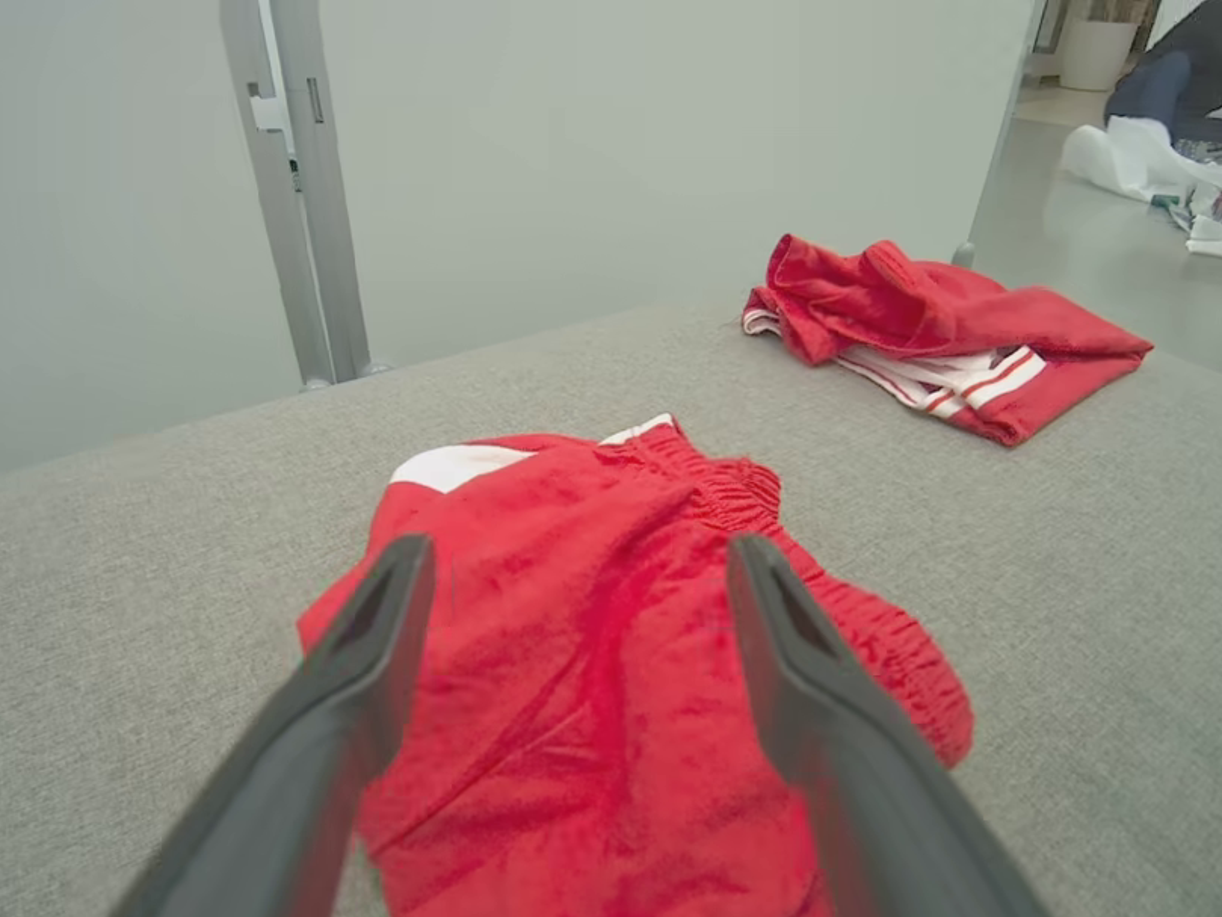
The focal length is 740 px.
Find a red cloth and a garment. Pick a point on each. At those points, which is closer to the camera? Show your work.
Red cloth: pixel (585, 831), depth ≈ 16.7 cm
Garment: pixel (981, 351), depth ≈ 42.3 cm
Comparison: 16.7 < 42.3
Closer: red cloth
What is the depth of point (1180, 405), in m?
0.430
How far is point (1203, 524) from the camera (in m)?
0.335
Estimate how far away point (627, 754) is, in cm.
16.8
